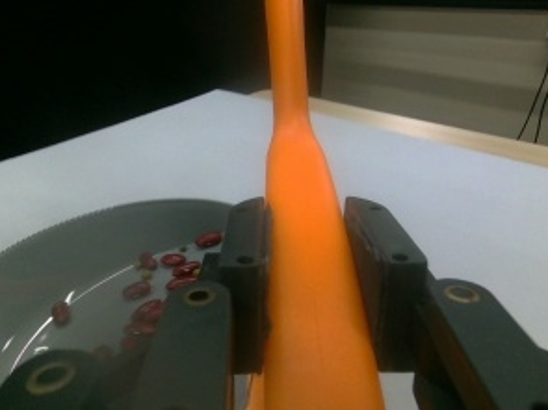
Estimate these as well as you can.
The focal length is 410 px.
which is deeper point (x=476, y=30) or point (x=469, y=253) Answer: Point (x=476, y=30).
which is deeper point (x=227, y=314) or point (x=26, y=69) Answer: Point (x=26, y=69).
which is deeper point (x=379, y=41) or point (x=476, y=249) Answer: Point (x=379, y=41).
